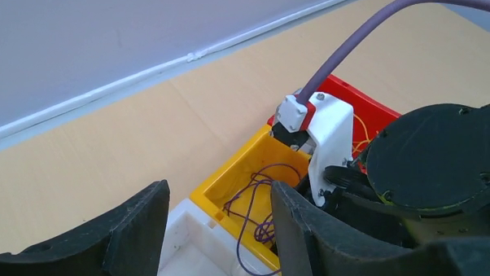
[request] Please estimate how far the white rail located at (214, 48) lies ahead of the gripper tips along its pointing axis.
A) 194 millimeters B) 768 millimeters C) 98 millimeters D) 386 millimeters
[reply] D)
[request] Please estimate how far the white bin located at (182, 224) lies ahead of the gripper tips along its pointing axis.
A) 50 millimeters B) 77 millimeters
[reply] A)
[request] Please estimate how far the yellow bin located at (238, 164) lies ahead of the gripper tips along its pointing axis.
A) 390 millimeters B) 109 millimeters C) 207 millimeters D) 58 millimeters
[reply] B)
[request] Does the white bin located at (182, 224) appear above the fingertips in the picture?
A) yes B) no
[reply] B)
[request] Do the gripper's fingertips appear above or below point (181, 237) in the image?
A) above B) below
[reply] A)
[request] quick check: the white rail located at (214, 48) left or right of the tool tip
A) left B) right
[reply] A)
